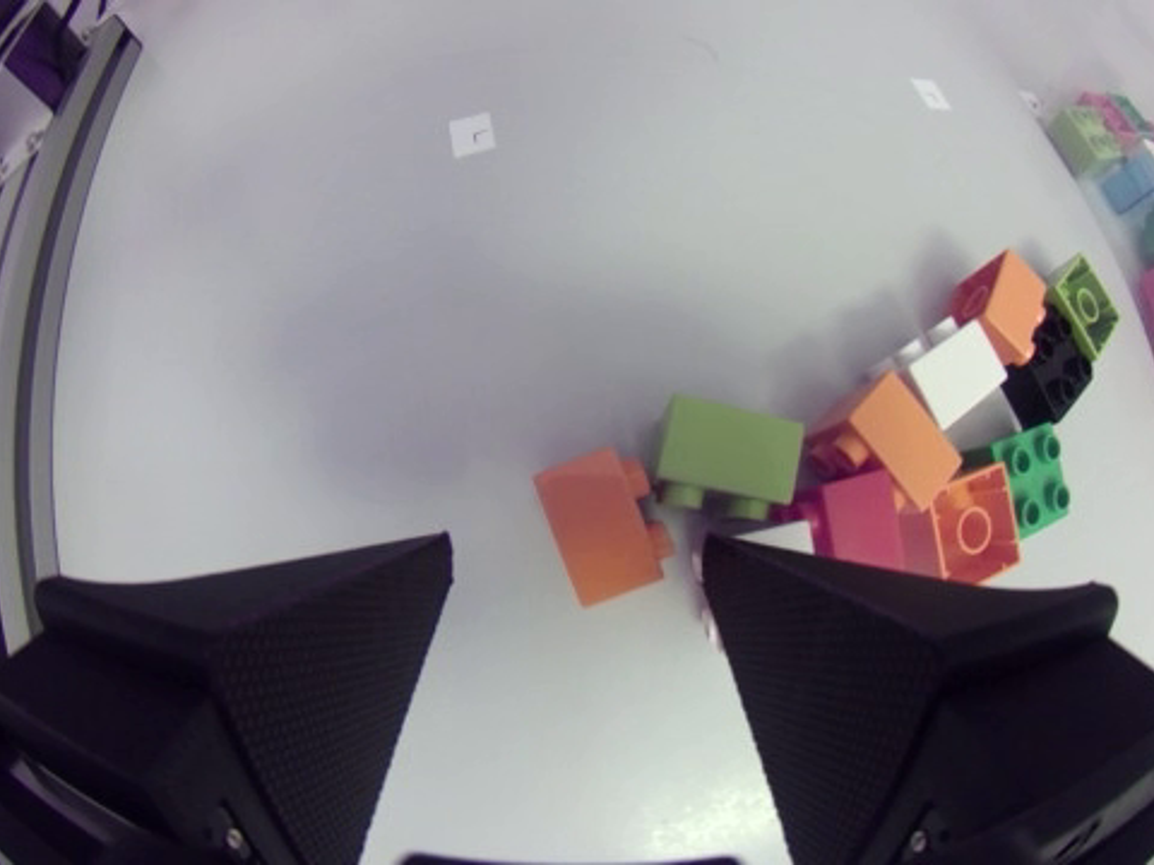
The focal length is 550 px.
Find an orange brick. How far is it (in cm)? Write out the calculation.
Location: (614, 549)
Opposite edges: (582, 458), (631, 589)
Apparent size = sqrt((631 - 582)**2 + (589 - 458)**2) = 140 px
Real size ~ 3.0 cm
Depth = focal length * real size / apparent size = 550 * 3.0 / 140 = 11.8 cm
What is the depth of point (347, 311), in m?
0.16
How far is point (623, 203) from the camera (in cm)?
16.7
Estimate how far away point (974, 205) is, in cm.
16.6
